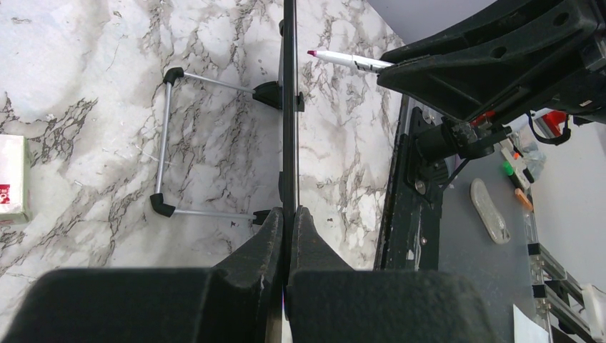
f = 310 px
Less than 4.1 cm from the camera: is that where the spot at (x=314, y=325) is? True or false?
True
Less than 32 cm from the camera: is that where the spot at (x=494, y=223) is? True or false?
False
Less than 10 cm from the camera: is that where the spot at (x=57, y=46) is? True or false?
False
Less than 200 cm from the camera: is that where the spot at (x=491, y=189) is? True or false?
True
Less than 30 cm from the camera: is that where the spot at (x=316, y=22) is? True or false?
False
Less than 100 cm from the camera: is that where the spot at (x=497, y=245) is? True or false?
True
